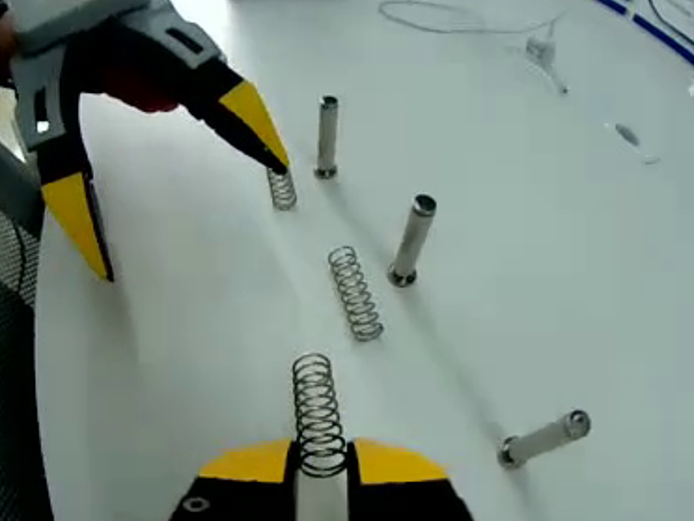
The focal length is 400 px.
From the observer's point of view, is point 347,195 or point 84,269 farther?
point 347,195

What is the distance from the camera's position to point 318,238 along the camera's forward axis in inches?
9.19

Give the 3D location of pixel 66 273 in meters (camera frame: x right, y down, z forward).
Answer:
(-0.175, 0.009, 0.200)

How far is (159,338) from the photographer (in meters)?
0.185

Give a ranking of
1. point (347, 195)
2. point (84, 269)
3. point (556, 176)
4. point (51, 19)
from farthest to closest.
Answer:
1. point (556, 176)
2. point (347, 195)
3. point (84, 269)
4. point (51, 19)

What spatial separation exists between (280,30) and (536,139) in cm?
33.6

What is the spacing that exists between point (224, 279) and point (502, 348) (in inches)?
6.23

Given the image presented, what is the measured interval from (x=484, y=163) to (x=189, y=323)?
0.804 feet

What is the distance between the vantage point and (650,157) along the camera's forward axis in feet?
1.159

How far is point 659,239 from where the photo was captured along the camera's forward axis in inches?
10.58

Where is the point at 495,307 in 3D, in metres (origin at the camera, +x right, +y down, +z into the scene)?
(0.086, 0.027, 0.215)

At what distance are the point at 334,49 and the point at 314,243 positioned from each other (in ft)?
0.946

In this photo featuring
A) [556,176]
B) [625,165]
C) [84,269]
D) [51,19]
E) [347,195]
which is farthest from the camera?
[625,165]

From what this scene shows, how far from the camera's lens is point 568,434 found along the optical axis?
11.8cm

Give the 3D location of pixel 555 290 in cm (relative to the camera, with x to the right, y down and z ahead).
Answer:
(13.3, 1.9, 22.5)

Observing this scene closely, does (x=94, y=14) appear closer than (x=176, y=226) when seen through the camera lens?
Yes

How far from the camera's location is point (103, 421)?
0.154m

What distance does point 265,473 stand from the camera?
8.0cm

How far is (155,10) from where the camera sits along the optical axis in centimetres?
16.0

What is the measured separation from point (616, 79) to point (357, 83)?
1.615ft

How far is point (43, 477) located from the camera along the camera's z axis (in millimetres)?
133

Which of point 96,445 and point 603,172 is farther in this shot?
point 603,172
